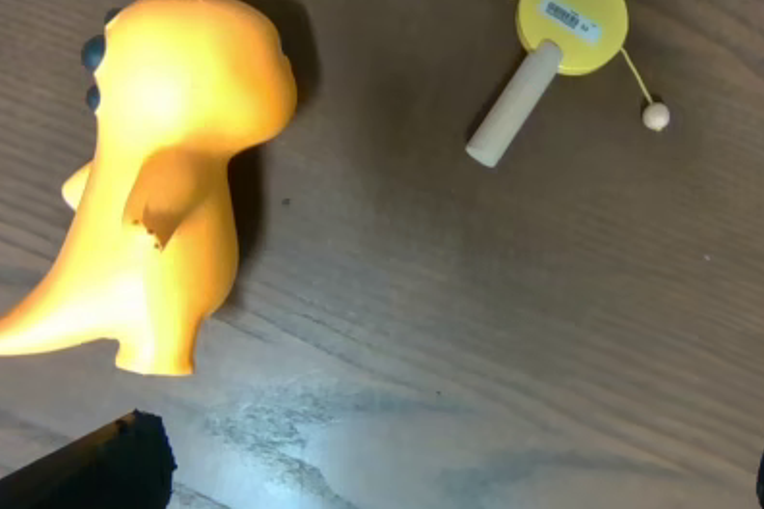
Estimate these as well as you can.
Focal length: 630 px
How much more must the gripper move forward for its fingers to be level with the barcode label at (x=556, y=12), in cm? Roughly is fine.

Close to 22 centimeters.

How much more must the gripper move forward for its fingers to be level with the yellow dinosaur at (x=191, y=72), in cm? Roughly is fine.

Close to 14 centimeters.

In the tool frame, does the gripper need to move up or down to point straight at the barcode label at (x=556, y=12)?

The gripper should go up.

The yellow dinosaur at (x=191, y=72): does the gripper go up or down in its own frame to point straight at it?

You'd move up.

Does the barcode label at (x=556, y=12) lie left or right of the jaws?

I'm going with right.

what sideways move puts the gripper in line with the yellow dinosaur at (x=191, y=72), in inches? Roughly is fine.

Should be 4 inches left.

